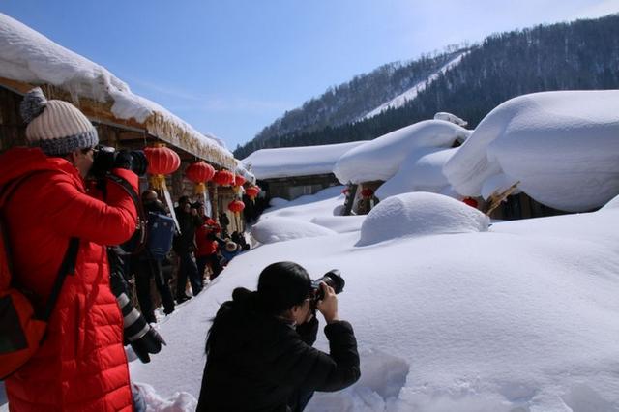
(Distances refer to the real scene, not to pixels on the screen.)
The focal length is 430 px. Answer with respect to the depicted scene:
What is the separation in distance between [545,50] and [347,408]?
82.6 metres

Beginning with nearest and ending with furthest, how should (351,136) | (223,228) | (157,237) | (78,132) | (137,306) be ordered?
(78,132), (157,237), (137,306), (223,228), (351,136)

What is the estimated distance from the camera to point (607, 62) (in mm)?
62906

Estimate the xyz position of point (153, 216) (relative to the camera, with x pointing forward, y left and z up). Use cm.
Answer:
(210, 77, -5)

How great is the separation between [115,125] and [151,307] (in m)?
2.11

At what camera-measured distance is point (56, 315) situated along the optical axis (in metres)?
1.22

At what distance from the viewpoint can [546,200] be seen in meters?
8.04

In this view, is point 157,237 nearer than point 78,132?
No

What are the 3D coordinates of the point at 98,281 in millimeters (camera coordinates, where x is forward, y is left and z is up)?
(1362, 677, -243)

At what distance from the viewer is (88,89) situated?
139 inches

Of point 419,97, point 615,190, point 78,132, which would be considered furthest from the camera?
point 419,97

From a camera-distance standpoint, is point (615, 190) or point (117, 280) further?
point (615, 190)

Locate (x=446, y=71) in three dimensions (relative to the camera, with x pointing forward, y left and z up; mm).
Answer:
(76812, -24725, 24375)

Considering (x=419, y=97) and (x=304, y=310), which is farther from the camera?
(x=419, y=97)

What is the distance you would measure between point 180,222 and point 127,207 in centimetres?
429

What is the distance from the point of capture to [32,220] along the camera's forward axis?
125 centimetres

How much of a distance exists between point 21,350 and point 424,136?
17919mm

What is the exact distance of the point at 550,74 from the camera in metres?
63.0

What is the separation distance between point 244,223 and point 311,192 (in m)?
10.7

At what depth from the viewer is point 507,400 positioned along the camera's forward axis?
184 cm

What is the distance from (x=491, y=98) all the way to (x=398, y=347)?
6457 cm

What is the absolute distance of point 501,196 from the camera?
29.5 ft

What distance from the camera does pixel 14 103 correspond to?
4.22 metres
